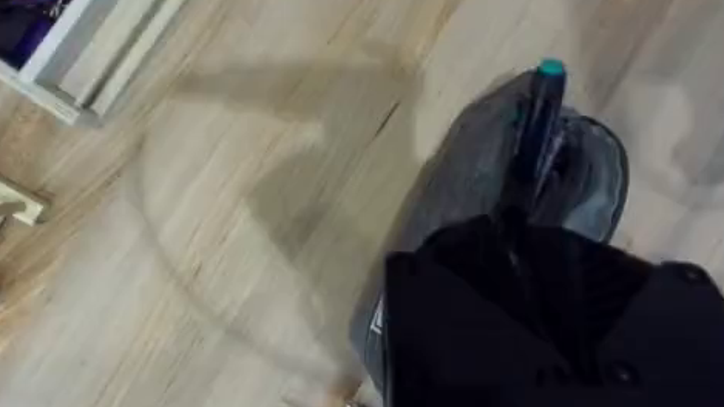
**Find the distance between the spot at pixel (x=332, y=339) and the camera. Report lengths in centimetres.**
41.7cm

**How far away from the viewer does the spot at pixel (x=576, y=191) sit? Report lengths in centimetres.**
37.6cm

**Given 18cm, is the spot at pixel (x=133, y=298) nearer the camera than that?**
no

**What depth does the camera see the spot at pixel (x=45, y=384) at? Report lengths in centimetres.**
40.3cm

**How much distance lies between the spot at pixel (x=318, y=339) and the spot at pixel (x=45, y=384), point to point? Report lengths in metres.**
0.193m

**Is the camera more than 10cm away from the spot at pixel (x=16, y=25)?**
yes

